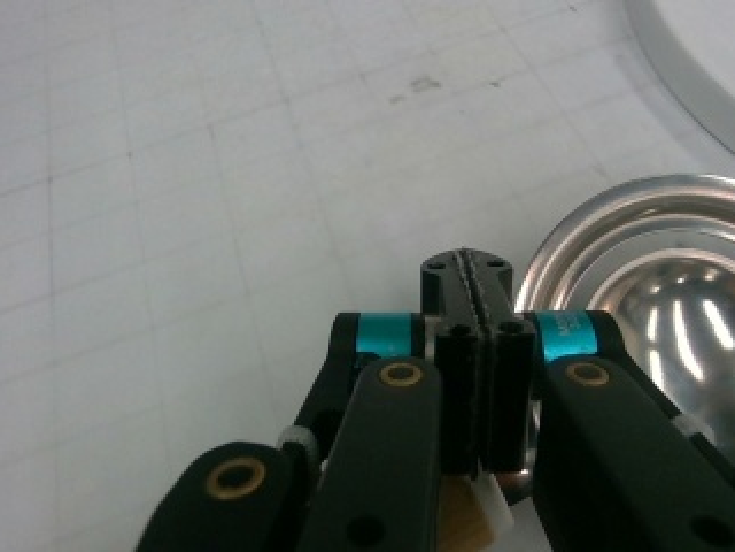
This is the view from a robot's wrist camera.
checking depth order, the spot at pixel x=478, y=150 or the spot at pixel x=161, y=67 nearer the camera? Reply in plain English. The spot at pixel x=478, y=150, by the look of it.
camera to the spot at pixel x=701, y=169 distance pls
Reply in plain English. 4.6 inches or so.
The spot at pixel x=437, y=192 or the spot at pixel x=51, y=203, which one's closer? Reply in plain English. The spot at pixel x=437, y=192, it seems.
